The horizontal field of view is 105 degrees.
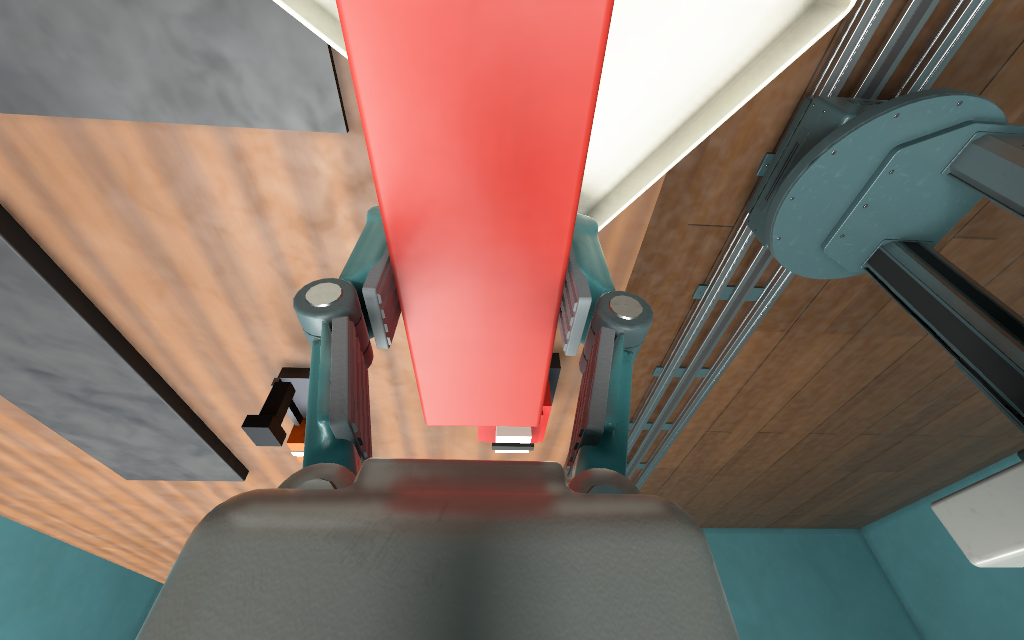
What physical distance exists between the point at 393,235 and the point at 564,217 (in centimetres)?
4.4

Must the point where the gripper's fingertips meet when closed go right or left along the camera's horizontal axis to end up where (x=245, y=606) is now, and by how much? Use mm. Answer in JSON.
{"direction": "left", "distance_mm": 20}

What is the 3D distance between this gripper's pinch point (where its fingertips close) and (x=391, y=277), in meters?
0.03

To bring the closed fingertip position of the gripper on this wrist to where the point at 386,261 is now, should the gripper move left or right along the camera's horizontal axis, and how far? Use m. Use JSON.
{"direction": "left", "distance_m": 0.025}

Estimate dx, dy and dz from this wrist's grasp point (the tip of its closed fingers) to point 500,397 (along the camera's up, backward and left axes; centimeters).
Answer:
(-5.0, -2.3, -0.5)

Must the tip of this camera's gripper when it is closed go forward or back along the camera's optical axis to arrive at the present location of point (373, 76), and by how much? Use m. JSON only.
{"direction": "back", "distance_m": 0.056}

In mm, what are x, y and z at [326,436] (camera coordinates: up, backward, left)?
(-23, -78, 36)

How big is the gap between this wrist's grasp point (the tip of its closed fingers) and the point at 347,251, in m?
0.25

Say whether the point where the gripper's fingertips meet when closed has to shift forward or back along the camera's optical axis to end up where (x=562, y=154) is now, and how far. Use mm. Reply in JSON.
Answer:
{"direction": "back", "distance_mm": 45}

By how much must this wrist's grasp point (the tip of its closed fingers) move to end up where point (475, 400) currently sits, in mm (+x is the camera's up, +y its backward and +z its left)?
(-52, -24, 5)

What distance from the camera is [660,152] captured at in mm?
259

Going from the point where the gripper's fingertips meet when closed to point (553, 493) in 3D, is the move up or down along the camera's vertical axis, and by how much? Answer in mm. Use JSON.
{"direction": "down", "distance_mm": 45}

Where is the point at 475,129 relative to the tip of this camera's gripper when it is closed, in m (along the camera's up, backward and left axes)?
(0.021, 0.049, -0.002)

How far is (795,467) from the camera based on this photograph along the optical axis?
2.40m

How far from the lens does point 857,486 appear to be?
261.7cm

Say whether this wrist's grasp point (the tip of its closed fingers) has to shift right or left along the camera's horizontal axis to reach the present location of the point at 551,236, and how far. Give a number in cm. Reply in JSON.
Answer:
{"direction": "right", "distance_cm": 2.0}

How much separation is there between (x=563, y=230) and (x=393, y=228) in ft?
0.14

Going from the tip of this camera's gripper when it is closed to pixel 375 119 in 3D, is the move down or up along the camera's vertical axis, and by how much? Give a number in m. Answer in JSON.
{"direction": "up", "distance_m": 0.022}

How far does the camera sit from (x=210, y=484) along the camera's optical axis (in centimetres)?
68.6

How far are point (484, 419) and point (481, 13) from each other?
5.40 inches
